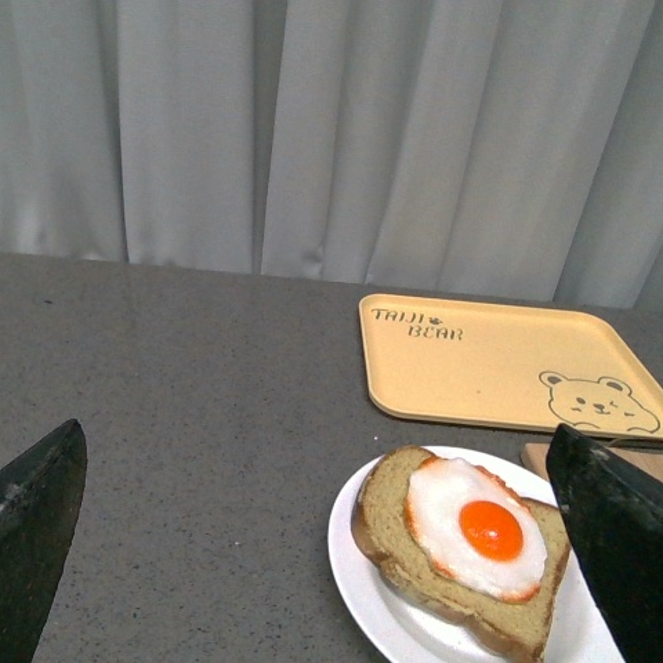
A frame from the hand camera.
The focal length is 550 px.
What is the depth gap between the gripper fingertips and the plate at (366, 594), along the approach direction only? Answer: 141 mm
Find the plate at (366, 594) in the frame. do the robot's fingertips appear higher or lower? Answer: higher
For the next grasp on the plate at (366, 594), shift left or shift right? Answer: right
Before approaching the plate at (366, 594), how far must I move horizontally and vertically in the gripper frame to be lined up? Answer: 56 mm right, 246 mm down
